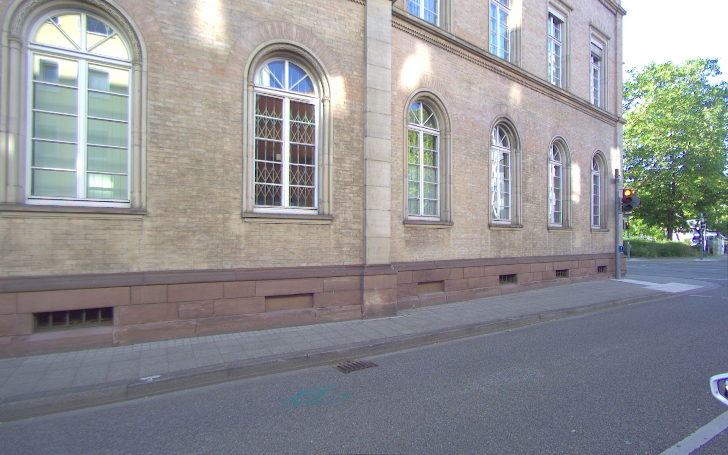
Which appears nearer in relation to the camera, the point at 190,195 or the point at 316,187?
the point at 190,195

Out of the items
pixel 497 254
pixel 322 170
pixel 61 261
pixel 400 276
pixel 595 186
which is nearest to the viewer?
pixel 61 261

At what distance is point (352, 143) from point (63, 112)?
4275mm

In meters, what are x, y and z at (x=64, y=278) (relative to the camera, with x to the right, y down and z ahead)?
(-3.95, 0.61, 4.88)

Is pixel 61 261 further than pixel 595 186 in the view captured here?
No

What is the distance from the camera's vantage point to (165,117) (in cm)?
547

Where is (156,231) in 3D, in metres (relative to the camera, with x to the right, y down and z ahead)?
(-3.02, 0.02, 5.38)

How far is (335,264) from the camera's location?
6717 millimetres

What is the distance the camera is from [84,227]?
4.98 m

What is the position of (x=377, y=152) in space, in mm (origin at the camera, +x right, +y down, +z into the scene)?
(194, -1408, 6999)

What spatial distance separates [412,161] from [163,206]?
5119mm

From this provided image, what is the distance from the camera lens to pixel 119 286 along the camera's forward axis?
5116 millimetres

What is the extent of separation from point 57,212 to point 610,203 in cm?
1662

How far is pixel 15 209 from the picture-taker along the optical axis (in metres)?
4.64

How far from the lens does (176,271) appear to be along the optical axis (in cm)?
548

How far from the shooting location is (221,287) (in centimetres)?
572

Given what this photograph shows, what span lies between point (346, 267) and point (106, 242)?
366 cm

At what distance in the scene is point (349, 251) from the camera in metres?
6.86

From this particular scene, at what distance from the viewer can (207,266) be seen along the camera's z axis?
571 centimetres

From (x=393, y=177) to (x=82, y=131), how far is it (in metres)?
5.20

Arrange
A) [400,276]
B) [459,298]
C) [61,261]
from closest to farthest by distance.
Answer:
[61,261]
[400,276]
[459,298]

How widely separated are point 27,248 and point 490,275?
8.99m
